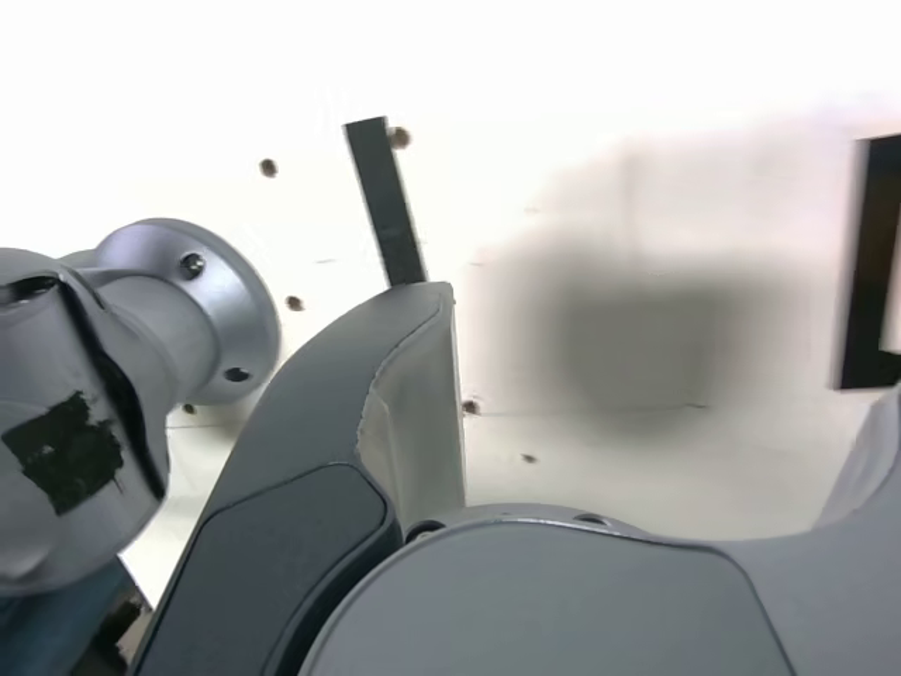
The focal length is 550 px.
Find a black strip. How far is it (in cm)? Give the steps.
Location: (387, 210)
Endpoints: (367, 206), (404, 197)
Apparent span = √((404 − 367)² + (206 − 197)²) = 38 px
Actual span ≈ 1.7 cm
Depth = focal length × actual span / apparent span = 550 × 1.7 / 38 = 24.6 cm
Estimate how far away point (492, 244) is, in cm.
24.1
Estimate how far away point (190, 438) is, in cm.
34.2
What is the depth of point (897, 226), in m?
0.203
